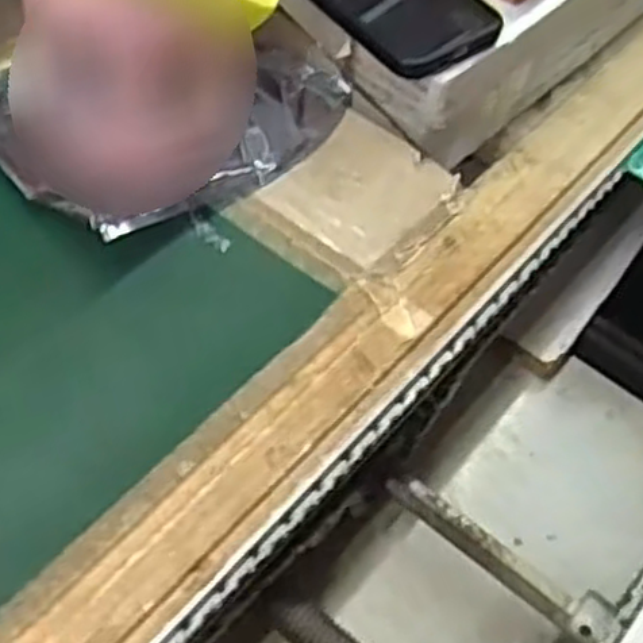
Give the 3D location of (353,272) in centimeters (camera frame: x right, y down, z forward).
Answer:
(1.5, -2.4, 47.3)

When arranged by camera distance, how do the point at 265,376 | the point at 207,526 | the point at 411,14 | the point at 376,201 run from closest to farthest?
the point at 207,526 < the point at 265,376 < the point at 376,201 < the point at 411,14

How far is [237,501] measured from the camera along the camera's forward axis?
1.314 feet

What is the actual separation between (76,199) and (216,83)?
0.086 m

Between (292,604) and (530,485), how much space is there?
0.158 meters

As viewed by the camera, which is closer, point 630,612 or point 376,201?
point 630,612

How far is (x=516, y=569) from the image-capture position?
1.580 feet

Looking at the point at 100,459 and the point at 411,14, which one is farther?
the point at 411,14

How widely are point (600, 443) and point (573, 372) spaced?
0.044m

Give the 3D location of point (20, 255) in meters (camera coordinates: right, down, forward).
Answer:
(-0.141, -0.031, 0.464)

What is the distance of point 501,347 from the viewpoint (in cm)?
58.4

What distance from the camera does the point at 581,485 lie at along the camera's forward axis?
55.8 centimetres

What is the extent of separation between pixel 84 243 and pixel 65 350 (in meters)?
0.058

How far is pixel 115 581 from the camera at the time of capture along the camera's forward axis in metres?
0.375

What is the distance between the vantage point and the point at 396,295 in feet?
1.533

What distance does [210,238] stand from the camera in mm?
475

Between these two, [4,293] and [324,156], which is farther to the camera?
[324,156]

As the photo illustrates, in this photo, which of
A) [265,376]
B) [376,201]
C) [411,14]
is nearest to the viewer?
[265,376]

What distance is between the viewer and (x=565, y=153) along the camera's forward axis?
535 mm

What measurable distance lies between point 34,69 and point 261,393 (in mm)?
178

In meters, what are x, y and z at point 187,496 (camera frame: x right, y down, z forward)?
(-0.053, 0.068, 0.397)

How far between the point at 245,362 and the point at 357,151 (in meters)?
0.140

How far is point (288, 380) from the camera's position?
1.422 ft
